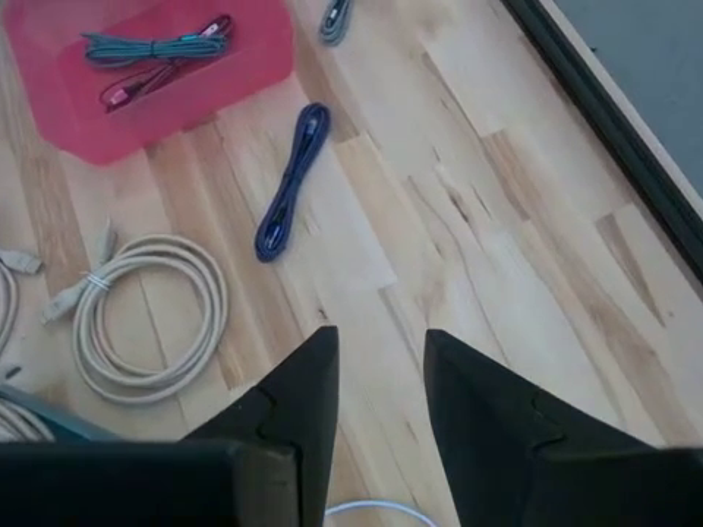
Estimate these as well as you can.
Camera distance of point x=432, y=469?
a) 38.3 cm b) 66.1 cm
a
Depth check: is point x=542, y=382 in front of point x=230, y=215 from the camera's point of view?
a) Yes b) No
a
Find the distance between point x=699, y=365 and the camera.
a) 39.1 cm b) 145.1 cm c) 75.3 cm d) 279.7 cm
a
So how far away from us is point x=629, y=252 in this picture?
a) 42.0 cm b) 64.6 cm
a
